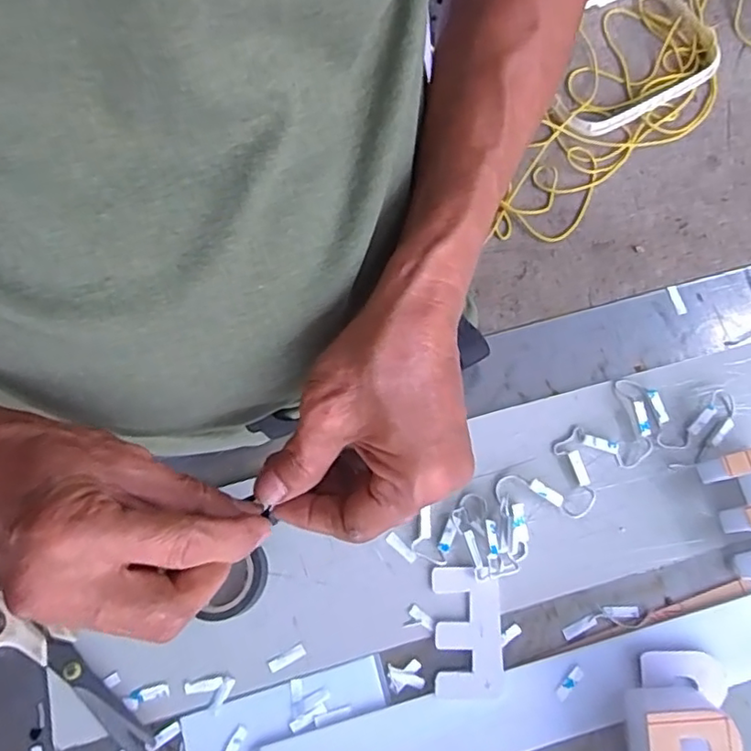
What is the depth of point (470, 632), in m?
0.409
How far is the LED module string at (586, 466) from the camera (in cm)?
44.0
